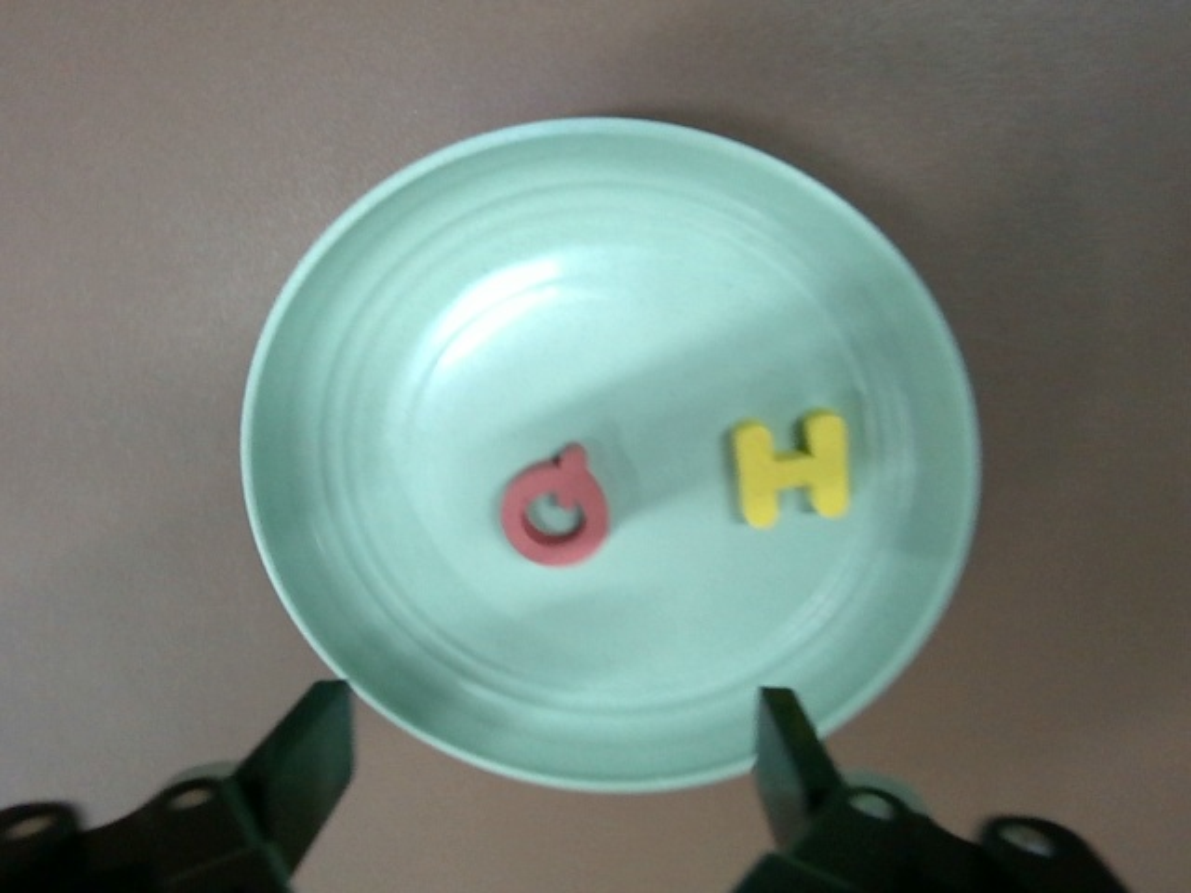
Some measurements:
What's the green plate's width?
Just about 0.195 m.

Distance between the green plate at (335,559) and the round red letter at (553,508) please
Roughly 0.071 m.

